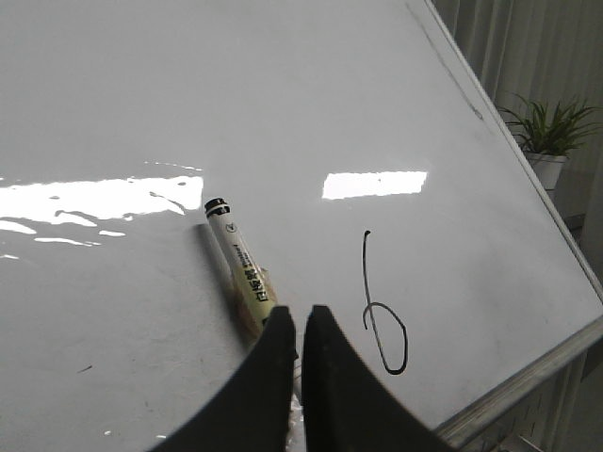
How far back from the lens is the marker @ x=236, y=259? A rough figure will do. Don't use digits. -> twenty-eight centimetres
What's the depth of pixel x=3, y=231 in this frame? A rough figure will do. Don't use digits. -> twenty-three centimetres
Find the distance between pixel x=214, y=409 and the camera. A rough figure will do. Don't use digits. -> seven centimetres
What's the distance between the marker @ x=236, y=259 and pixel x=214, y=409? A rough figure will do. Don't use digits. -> twenty-one centimetres
